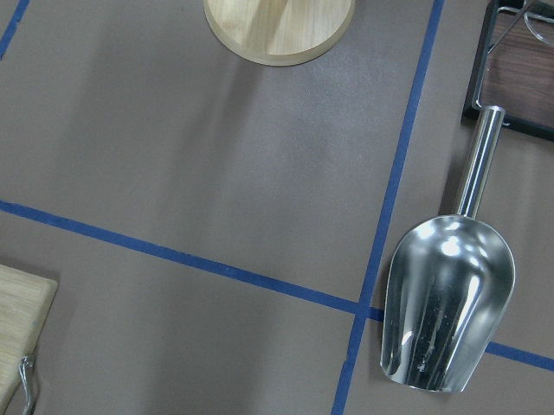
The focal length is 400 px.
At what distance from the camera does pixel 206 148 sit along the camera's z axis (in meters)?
0.371

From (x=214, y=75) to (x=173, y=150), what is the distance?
84mm

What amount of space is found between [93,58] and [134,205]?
0.501 ft

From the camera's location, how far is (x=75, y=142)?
0.370 metres

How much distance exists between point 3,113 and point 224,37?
220mm

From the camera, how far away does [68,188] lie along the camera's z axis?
362 mm

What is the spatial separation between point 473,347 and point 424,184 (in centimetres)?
14.4

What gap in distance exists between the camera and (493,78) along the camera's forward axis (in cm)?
38.0

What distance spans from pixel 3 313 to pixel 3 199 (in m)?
0.102

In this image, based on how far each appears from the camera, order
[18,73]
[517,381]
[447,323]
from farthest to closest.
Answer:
1. [18,73]
2. [517,381]
3. [447,323]

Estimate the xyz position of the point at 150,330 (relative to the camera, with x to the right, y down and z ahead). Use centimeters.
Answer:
(-10.9, 10.6, 34.1)

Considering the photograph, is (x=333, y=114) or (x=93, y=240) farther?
(x=333, y=114)

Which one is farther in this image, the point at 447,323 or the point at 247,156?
the point at 247,156

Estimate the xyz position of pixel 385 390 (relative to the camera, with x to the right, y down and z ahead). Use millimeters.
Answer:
(90, 155, 336)

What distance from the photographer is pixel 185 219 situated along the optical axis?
0.359 m

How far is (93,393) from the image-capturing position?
33.2 centimetres

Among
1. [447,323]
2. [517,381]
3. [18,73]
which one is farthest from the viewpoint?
[18,73]

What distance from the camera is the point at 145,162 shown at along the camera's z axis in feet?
1.207

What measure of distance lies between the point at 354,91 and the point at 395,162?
0.079 meters

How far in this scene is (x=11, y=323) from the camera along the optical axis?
12.80 inches

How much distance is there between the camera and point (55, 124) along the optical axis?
37.3 cm

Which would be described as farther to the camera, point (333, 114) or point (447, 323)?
point (333, 114)

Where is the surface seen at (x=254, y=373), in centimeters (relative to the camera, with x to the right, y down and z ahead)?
(-2.0, 14.1, 33.7)
